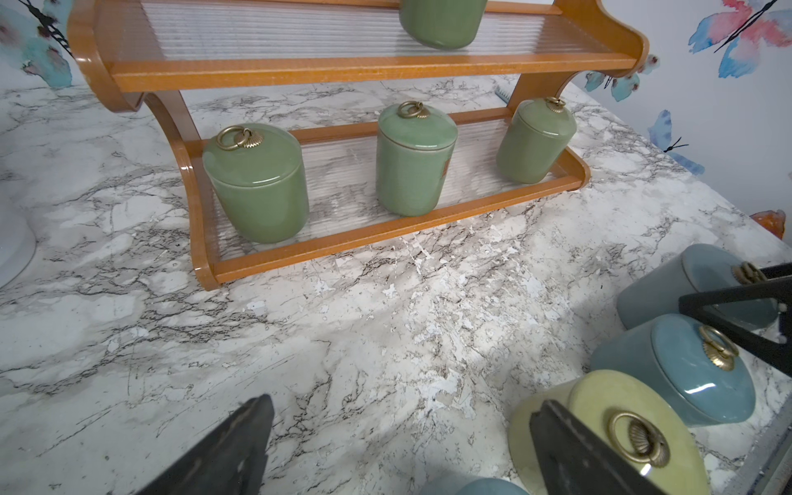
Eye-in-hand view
Coming at the green canister located at (254, 167) from the side opposite the gripper: is that from the right or left in the image?
Left

An arm moving in from the image's left side grabs the first object it reaches horizontally. Which is it, the green canister located at (254, 167) or the sage canister located at (416, 135)?
The green canister

